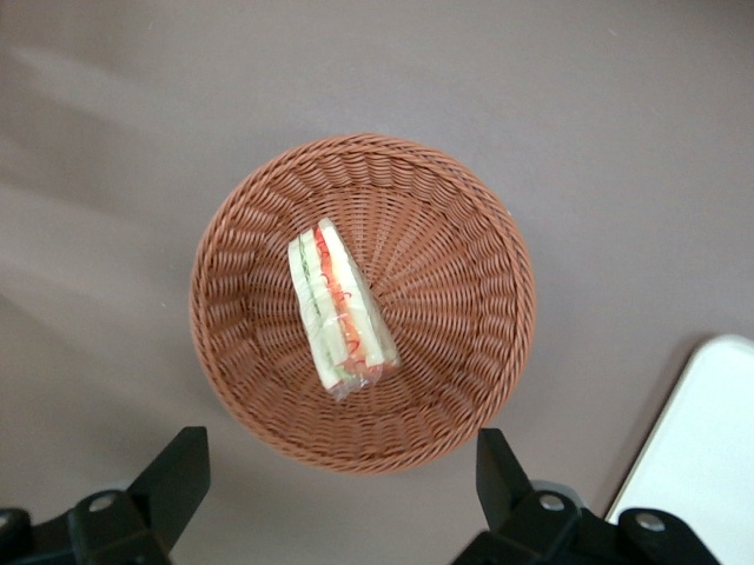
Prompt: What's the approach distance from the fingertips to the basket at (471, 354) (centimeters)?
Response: 26.0 cm ahead.

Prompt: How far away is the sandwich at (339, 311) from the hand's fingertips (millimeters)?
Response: 180 mm in a straight line.

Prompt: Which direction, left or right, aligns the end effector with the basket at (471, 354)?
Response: Looks like right.

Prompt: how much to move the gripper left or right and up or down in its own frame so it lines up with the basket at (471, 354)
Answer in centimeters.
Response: Shift 10.0 cm right and 5.4 cm down.

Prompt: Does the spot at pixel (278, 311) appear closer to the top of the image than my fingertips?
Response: Yes.

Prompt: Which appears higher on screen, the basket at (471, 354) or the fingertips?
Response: In the photo, the basket at (471, 354) appears higher than the fingertips.

